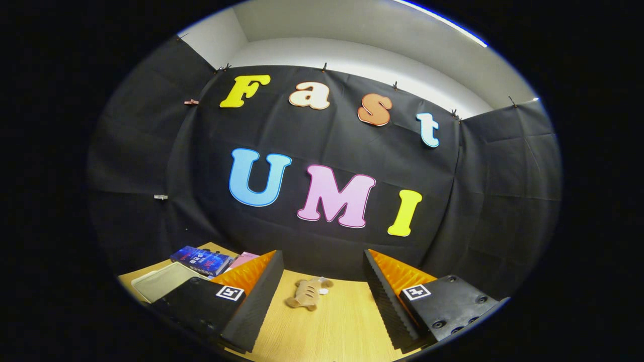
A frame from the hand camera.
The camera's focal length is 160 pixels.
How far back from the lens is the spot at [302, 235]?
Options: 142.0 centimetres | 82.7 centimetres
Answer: 82.7 centimetres
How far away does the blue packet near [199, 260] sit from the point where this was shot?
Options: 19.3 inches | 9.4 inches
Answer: 19.3 inches
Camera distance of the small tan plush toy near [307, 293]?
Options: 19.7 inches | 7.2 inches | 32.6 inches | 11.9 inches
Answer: 19.7 inches
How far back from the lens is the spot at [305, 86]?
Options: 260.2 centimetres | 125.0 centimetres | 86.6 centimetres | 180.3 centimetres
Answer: 86.6 centimetres
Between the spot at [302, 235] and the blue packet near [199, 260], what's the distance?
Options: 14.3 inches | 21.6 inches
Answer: 21.6 inches
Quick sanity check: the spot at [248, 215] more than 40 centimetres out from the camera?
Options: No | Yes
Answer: Yes
